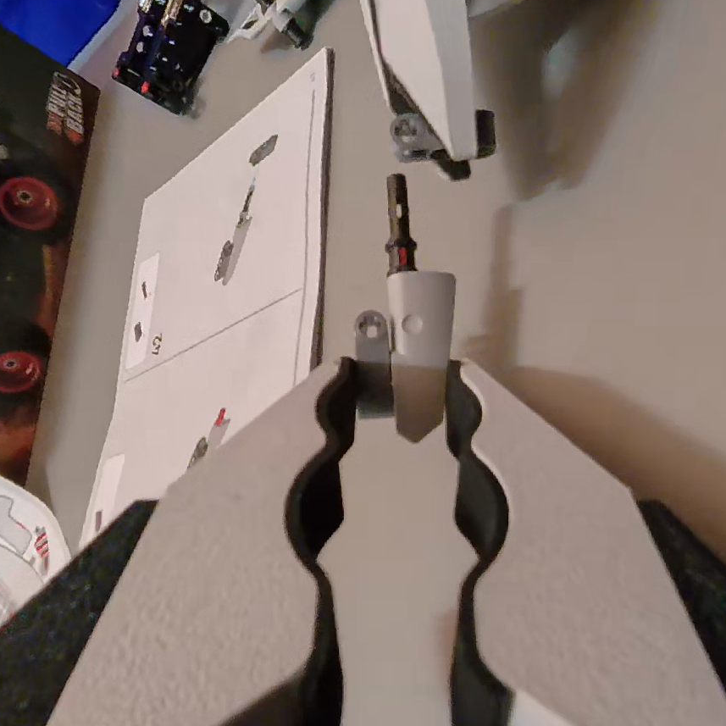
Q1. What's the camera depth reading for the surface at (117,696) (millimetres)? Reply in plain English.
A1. From where the picture was taken, the surface at (117,696) is about 67 mm away.

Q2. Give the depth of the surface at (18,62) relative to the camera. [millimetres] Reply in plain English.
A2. The camera is separated from the surface at (18,62) by 413 mm.

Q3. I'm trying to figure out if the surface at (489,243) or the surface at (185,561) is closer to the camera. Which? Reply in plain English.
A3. Of the surface at (489,243) and the surface at (185,561), nearest the camera position is the surface at (185,561).

